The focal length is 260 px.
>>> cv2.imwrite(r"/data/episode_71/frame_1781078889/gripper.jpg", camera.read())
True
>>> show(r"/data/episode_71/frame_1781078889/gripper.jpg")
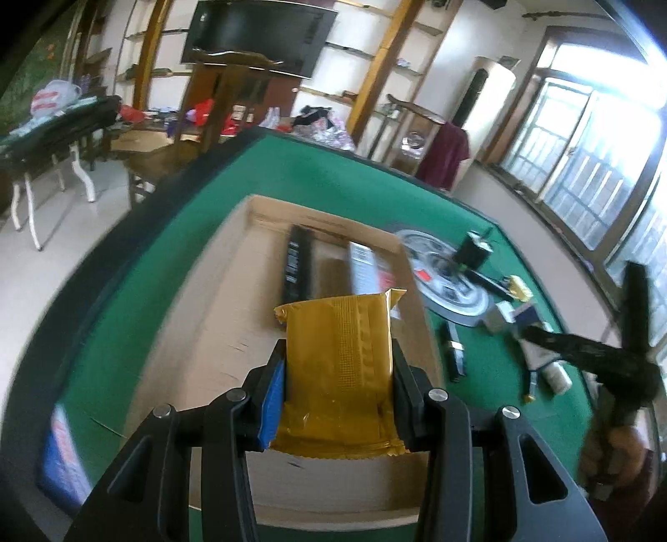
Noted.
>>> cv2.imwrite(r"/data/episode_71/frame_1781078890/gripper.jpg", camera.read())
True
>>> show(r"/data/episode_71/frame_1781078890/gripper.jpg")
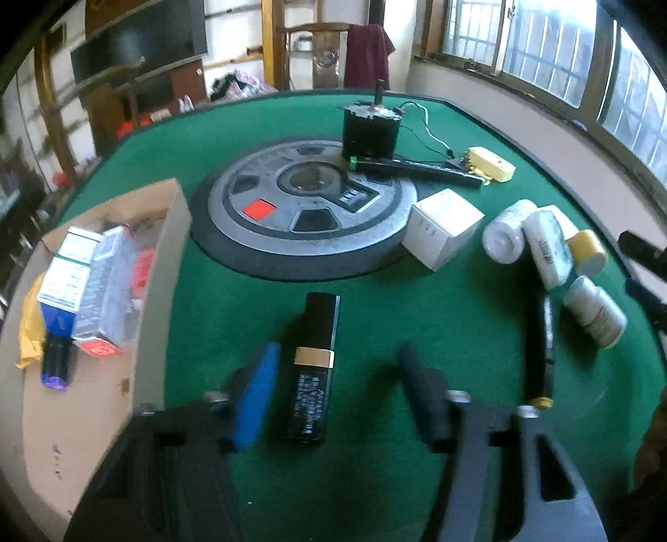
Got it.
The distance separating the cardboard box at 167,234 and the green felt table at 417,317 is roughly 15.7 centimeters.
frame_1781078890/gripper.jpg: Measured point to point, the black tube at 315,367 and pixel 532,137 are 134.9 centimeters apart.
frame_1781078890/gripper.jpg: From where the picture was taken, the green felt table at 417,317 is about 14.0 centimeters away.
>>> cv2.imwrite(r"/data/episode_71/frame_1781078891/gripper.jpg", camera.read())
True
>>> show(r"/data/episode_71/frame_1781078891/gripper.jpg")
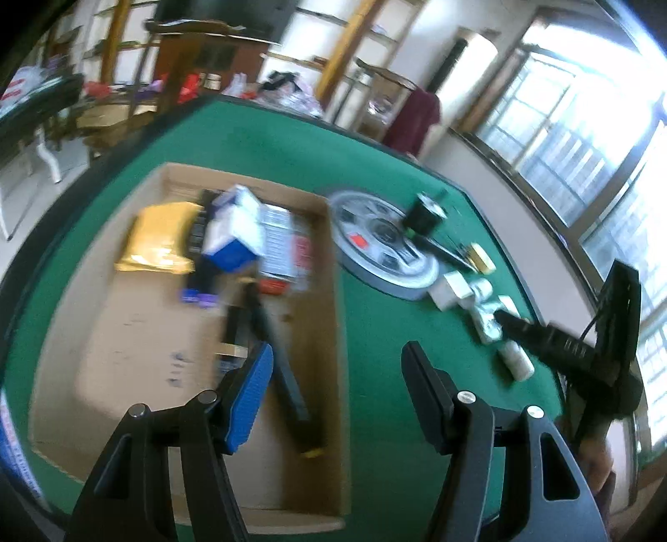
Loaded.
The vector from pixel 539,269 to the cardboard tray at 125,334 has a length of 147.5 centimeters.
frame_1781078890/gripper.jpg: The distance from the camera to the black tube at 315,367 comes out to 10.8 centimeters.
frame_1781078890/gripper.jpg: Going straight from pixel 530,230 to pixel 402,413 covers 14.2 centimeters.
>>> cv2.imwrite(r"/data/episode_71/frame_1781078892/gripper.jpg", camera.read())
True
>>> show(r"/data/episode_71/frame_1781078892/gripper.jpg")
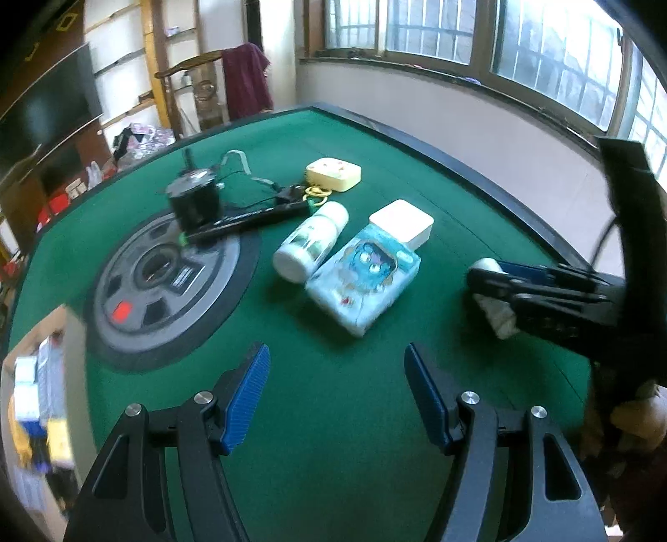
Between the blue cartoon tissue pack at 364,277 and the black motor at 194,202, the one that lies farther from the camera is the black motor.
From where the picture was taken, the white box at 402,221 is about 22.2 centimeters away.
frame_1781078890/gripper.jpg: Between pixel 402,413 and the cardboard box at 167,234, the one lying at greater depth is the cardboard box at 167,234.
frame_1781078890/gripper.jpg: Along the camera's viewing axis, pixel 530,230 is 13.3 centimeters out.
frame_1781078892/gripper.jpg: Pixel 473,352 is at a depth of 16.9 centimeters.
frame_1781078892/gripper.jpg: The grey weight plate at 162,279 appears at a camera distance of 21.0 centimeters.
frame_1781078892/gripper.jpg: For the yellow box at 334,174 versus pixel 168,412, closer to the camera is pixel 168,412.
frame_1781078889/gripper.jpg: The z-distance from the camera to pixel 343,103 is 173.6 centimeters.
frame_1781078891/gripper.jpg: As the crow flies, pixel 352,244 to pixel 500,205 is 143.6 centimeters.
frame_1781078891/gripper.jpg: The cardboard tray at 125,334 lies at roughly 13.9 centimeters from the camera.
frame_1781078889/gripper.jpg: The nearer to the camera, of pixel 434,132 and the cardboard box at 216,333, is the cardboard box at 216,333.
